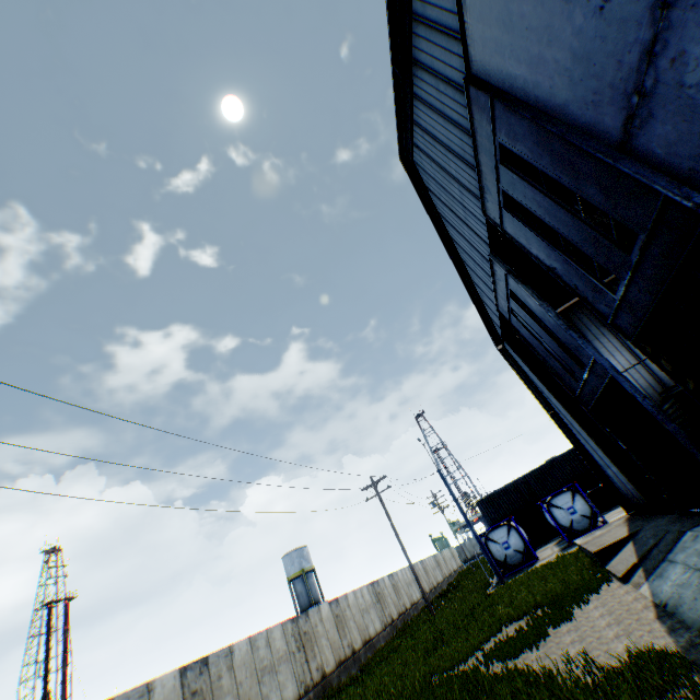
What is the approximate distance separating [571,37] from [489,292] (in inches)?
517

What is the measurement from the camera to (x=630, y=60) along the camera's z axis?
494 centimetres

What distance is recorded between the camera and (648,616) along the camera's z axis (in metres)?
8.18

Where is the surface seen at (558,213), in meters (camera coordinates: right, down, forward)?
(4.97, -3.25, 8.35)

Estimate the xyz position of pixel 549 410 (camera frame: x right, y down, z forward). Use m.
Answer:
(12.00, 3.65, 21.05)

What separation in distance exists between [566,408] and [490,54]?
52.3 ft

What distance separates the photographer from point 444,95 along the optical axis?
10.1 meters

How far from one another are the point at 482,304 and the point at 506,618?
14.8m

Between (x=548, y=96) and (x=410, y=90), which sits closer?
(x=548, y=96)

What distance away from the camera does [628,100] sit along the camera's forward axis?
5.31 metres

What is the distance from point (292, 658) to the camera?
1638cm

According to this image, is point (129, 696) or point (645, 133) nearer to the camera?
point (645, 133)

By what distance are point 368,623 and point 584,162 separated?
90.9 ft

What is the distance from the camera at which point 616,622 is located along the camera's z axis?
8.73 meters

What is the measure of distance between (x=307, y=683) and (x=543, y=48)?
78.0 feet

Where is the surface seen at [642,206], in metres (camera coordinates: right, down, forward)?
(5.06, -2.49, 6.05)

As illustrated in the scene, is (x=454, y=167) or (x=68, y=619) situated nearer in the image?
(x=454, y=167)

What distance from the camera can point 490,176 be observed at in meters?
10.2

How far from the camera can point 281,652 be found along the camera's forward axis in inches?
632

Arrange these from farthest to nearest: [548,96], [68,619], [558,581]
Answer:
[68,619] > [558,581] > [548,96]

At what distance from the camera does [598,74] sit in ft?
18.0

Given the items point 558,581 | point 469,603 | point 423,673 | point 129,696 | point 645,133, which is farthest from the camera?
point 469,603

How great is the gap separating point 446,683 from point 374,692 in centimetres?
351
